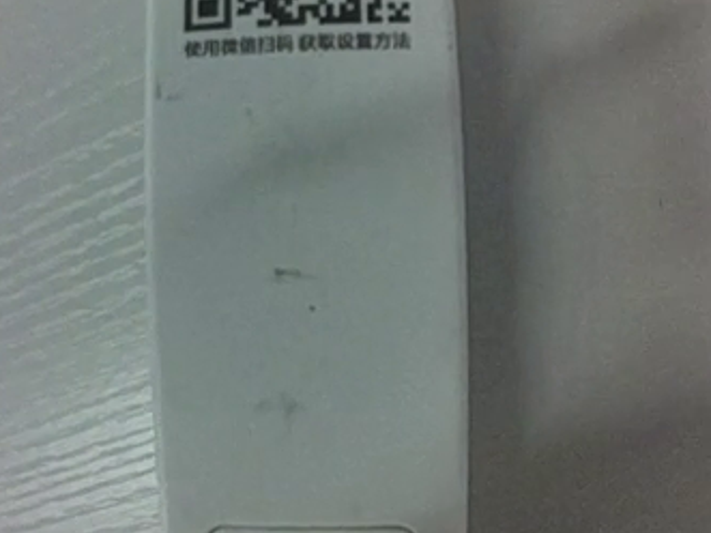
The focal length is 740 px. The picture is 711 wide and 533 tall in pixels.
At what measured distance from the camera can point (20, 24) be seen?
11.8 cm

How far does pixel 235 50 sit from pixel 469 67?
41 mm

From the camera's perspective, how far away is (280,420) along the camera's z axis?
7.9cm

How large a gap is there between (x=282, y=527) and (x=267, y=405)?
0.047ft

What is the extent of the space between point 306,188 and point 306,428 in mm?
26

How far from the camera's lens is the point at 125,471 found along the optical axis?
11.6 cm

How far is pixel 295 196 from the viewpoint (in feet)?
0.26

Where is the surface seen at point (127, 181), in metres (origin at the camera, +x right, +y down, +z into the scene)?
(-0.037, -0.014, 0.115)

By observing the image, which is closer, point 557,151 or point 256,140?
point 256,140

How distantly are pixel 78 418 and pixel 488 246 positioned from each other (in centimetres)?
7.3

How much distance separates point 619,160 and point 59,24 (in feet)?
0.31

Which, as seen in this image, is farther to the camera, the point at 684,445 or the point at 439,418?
the point at 684,445

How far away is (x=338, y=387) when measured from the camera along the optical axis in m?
0.08

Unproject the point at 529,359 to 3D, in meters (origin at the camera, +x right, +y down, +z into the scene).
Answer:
(0.025, 0.014, 0.106)

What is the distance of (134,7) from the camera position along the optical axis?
11.4 centimetres

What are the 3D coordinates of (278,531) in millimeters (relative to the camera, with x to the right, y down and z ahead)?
(-8, 30, 79)

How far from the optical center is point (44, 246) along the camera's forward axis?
117mm

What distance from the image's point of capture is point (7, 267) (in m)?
0.12

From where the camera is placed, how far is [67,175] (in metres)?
0.12

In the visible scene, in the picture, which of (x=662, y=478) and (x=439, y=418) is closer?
(x=439, y=418)
